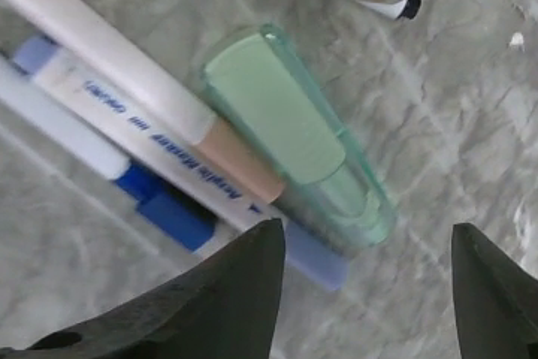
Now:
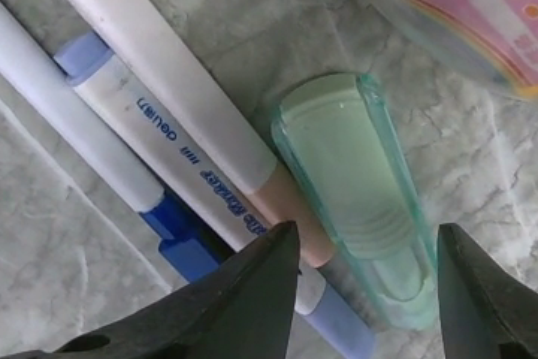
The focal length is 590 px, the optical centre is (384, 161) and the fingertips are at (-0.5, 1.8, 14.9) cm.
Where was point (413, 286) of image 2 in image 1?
[359, 202]
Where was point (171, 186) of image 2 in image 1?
[132, 152]
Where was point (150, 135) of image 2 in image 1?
[103, 111]
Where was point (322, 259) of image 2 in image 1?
[274, 193]
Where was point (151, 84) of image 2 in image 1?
[94, 66]
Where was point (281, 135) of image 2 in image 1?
[210, 88]
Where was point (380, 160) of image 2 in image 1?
[294, 89]
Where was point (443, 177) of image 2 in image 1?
[361, 102]
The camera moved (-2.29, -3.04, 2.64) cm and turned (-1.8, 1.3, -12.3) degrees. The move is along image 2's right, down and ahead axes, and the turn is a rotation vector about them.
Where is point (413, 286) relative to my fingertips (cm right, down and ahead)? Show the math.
In image 1: (359, 202)
Lens distortion: small
With the camera's turn undone = (359, 202) rotated by (1.8, -1.3, 12.3) degrees = (340, 176)
Shift in y = 176 − 286 = -110 px
Pixels from centre = 176 − 161 = 15 px
Depth = (focal length × move down − pixels from centre × move ahead) / shift = (590 × (-3.04) − 15 × 2.64) / (-110) = (-1793.6 − 39.6) / (-110) = -1833.2 / (-110) = 16.7 cm
Right of the camera = (x − centre x) × depth / focal length = (413 − 384) × 16.7 / 590 = 0.8 cm
Down from the camera = (y − centre y) × depth / focal length = (286 − 161) × 16.7 / 590 = 3.5 cm
Offset = (right, down, depth) − fingertips = (0.8, 3.5, 16.7) − (-0.5, 1.8, 14.9) = (1.3, 1.7, 1.8) cm
Is that point where the fingertips would close? no
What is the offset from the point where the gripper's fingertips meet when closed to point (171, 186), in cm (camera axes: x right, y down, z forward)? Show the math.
In image 1: (132, 152)
Lens distortion: small
With the camera's turn undone = (132, 152) rotated by (1.8, -1.3, 12.3) degrees = (125, 78)
Shift in y = 78 − 186 = -108 px
Pixels from centre = 78 − 161 = -83 px
Depth = (focal length × move down − pixels from centre × move ahead) / shift = (590 × (-3.04) − (-83) × 2.64) / (-108) = (-1793.6 − (-219.12)) / (-108) = -1574.48 / (-108) = 14.6 cm
Right of the camera = (x − centre x) × depth / focal length = (171 − 384) × 14.6 / 590 = -5.3 cm
Down from the camera = (y − centre y) × depth / focal length = (186 − 161) × 14.6 / 590 = 0.6 cm
Offset = (right, down, depth) − fingertips = (-5.3, 0.6, 14.6) − (-0.5, 1.8, 14.9) = (-4.8, -1.2, -0.3) cm
Is that point where the fingertips would close? maybe
